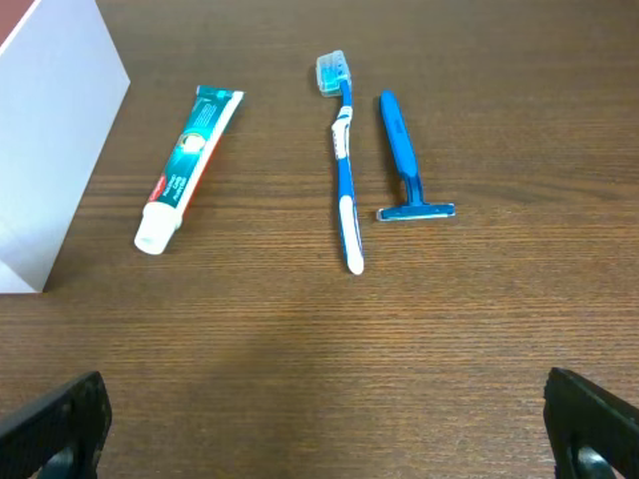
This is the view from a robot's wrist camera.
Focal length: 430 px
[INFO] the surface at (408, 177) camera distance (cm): 26
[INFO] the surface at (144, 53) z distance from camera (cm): 37
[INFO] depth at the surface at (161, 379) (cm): 21
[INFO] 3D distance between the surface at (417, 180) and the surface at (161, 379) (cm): 18
